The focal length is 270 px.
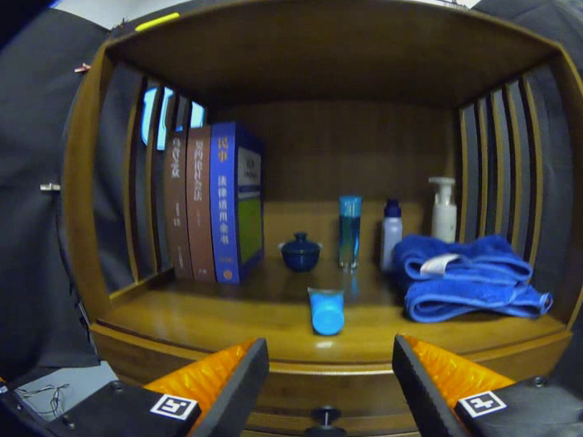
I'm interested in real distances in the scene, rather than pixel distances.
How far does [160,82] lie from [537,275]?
25.68 inches

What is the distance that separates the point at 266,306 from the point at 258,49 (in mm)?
379

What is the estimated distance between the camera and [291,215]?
0.547 metres

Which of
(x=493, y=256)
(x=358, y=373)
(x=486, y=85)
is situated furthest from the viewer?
(x=486, y=85)

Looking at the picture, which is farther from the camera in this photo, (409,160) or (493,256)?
(409,160)

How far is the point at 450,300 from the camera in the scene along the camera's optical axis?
8.72 inches

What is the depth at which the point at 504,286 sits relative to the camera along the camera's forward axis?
209 millimetres

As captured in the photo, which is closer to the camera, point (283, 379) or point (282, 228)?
point (283, 379)

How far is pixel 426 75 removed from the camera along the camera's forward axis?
33.5cm

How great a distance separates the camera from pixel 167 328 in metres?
0.243

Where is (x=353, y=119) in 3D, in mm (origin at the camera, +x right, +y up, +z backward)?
(119, 234, -511)

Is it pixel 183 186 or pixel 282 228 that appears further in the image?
pixel 282 228

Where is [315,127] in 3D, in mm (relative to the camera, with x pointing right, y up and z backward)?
(45, 214, -523)

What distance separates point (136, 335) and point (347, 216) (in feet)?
1.169

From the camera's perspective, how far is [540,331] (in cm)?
16.2

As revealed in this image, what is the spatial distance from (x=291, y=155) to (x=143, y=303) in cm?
40.6

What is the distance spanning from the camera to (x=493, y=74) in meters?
0.265

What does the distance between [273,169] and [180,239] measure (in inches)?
9.77

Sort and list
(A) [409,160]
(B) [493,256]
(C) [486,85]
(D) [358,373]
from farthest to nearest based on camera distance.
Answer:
(A) [409,160] → (C) [486,85] → (B) [493,256] → (D) [358,373]

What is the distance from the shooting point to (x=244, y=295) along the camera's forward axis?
34.6 centimetres

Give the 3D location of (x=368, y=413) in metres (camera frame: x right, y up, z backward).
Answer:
(0.061, -0.201, -0.175)

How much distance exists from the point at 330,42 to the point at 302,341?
0.391 m

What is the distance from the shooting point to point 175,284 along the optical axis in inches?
14.96
